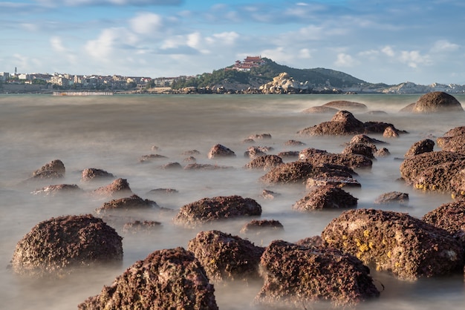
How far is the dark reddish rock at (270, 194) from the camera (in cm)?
864.8
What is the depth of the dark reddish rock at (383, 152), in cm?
1327.3
